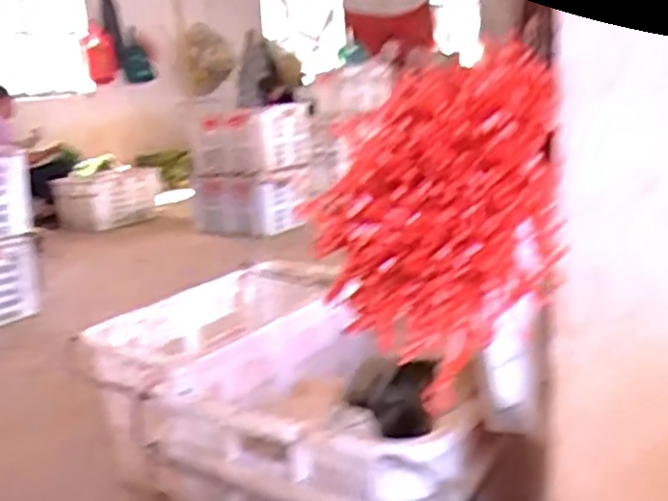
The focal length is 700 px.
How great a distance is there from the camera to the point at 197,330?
180.4cm

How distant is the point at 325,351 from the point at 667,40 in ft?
3.066

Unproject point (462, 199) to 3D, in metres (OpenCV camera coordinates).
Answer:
(0.097, -0.038, 0.538)

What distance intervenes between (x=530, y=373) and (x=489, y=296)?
186 millimetres

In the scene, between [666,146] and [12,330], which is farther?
[12,330]

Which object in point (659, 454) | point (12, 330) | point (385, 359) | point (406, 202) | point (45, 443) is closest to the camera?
point (406, 202)

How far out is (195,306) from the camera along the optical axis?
179.7 centimetres

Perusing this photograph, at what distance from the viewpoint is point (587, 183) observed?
0.585m

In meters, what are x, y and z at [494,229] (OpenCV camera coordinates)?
(0.117, -0.015, 0.521)

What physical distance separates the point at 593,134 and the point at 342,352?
885 millimetres

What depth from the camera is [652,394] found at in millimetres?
599

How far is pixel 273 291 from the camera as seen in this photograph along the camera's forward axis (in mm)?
2034

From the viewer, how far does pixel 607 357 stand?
61.6cm

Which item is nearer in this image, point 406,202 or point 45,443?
point 406,202

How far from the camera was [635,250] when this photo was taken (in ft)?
1.902

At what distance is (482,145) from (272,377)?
0.823 m

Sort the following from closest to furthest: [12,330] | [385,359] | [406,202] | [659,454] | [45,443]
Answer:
[406,202] < [659,454] < [385,359] < [45,443] < [12,330]

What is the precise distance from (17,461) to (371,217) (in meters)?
1.388

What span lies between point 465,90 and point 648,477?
36.6cm

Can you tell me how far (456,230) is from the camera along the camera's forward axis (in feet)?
1.745

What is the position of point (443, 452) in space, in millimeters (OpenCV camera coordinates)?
(127, 234, 820)

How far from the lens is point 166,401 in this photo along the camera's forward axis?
1065mm

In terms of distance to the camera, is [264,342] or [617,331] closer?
[617,331]
